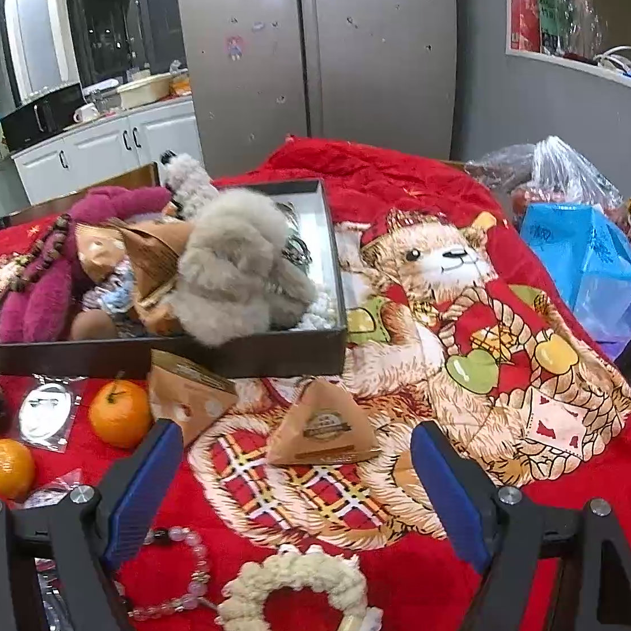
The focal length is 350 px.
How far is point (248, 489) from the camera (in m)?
0.159
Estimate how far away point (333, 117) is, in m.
0.999
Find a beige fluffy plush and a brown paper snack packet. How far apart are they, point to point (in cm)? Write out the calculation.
Beige fluffy plush: pixel (237, 286), depth ≈ 17.3 cm
Brown paper snack packet: pixel (325, 430), depth ≈ 15.3 cm
Offset in the image plane ≈ 8.0 cm
Depth offset = 17.3 − 15.3 = 2.0 cm
Straight-line distance = √(offset in the image plane² + depth offset²) = √(8.0² + 2.0²) = 8.2 cm
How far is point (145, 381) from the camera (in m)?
0.213
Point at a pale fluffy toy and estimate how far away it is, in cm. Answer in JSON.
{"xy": [186, 179], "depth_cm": 22.0}
